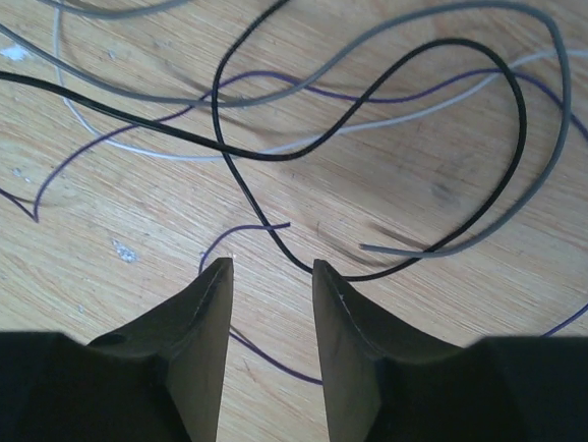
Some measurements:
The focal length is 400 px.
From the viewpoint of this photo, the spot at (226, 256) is 21.2cm away.
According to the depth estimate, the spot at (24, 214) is 22.4cm from the camera.
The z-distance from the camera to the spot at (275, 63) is 17.9cm.
